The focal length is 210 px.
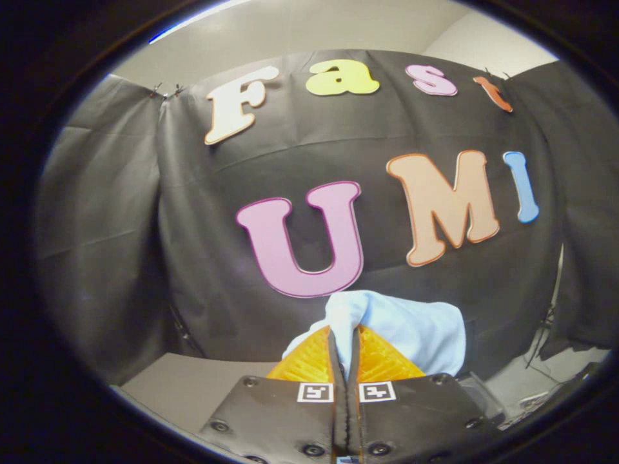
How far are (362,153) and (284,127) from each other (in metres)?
0.24

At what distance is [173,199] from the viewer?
0.56 meters

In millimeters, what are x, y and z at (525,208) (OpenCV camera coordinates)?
(763, -115, 455)

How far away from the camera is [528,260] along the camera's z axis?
45.7 centimetres

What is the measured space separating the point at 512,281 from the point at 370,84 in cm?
93.9

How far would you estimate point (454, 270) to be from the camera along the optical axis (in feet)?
1.61

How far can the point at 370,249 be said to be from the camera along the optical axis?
50.9 cm

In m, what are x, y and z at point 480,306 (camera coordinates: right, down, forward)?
(0.553, 0.285, 0.485)

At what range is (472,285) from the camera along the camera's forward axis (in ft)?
1.59

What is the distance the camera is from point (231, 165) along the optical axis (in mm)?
549

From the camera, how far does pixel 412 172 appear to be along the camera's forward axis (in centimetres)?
48.9

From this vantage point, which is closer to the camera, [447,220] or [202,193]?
[447,220]

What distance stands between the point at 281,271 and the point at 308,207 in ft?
0.65

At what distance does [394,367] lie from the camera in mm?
73

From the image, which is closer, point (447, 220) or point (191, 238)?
point (447, 220)

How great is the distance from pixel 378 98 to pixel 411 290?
67.2cm
